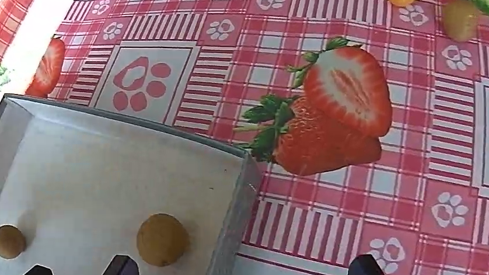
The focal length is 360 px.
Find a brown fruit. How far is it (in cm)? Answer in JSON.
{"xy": [161, 235], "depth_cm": 17.2}
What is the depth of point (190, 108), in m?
0.22
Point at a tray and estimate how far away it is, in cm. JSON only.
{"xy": [64, 172], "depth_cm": 22.8}
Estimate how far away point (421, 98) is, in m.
0.18
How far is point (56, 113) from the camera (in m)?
0.23
